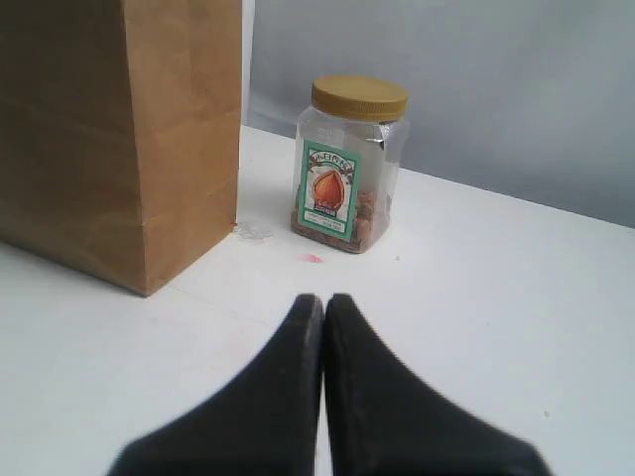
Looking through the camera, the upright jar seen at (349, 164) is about 46.1 cm away.
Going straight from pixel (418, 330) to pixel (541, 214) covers 31.9 cm.
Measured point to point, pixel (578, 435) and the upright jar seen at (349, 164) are 27.9 cm apart.
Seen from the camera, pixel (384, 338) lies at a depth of 40.2 cm.
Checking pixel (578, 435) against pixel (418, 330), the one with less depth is pixel (578, 435).
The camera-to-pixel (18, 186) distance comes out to 40.5 cm.
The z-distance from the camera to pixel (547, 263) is 53.7 cm.
